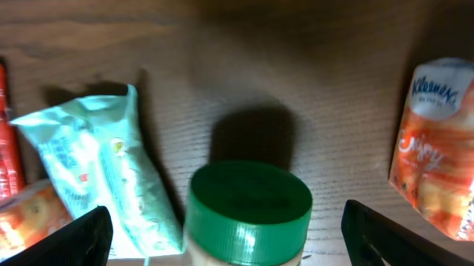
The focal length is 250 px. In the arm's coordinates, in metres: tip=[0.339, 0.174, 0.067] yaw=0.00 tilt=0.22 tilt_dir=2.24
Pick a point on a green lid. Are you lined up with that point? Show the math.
Green lid: at (251, 200)
Where the gripper would land: (231, 184)
Gap right in the image: about 0.010 m
Gap up in the image: about -0.005 m
Image right, in the arm's axes = (cos(yaw), sin(yaw)) = (cos(0.00), sin(0.00)) = (1.000, 0.000)
Image up, in the arm's axes = (-sin(yaw), cos(yaw)) = (0.000, 1.000)
Move = gap right * image right + gap up * image up = 0.010 * (1.000, 0.000) + (-0.005) * (0.000, 1.000) = (0.010, -0.005) m
New position = tip + move = (0.339, 0.174) + (0.010, -0.005) = (0.349, 0.169) m
Length of the move = sqrt(0.010^2 + (-0.005)^2) = 0.011 m
Lined up (within 0.02 m)? 0.011 < 0.02, so yes
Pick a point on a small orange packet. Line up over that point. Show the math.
Small orange packet: at (431, 176)
Where the gripper would land: (231, 184)
Gap right in the image: about 0.095 m
Gap up in the image: about 0.007 m
Image right, in the arm's axes = (cos(yaw), sin(yaw)) = (cos(0.00), sin(0.00)) = (1.000, 0.000)
Image up, in the arm's axes = (-sin(yaw), cos(yaw)) = (0.000, 1.000)
Move = gap right * image right + gap up * image up = 0.095 * (1.000, 0.000) + 0.007 * (0.000, 1.000) = (0.095, 0.007) m
New position = tip + move = (0.339, 0.174) + (0.095, 0.007) = (0.434, 0.181) m
Length of the move = sqrt(0.095^2 + 0.007^2) = 0.095 m
Lined up before the move (within 0.02 m)? 0.095 >= 0.02, so no
